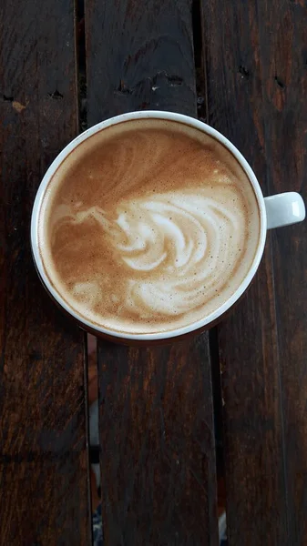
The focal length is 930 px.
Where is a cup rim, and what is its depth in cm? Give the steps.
Location: (163, 117)
Endpoints: (147, 339), (152, 110)
Apparent size = √((152 - 147)² + (339 - 110)²) = 229 px
Physical size ≈ 9.2 cm
Depth = focal length × physical size / apparent size = 930 × 9.2 / 229 = 37.4 cm
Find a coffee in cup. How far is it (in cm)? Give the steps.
Location: (148, 227)
Endpoints: (48, 279), (247, 176)
Apparent size = √((247 - 48)² + (279 - 176)²) = 224 px
Physical size ≈ 9.1 cm
Depth = focal length × physical size / apparent size = 930 × 9.1 / 224 = 37.8 cm
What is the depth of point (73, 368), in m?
0.41
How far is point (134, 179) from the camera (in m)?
0.38
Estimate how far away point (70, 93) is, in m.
0.41
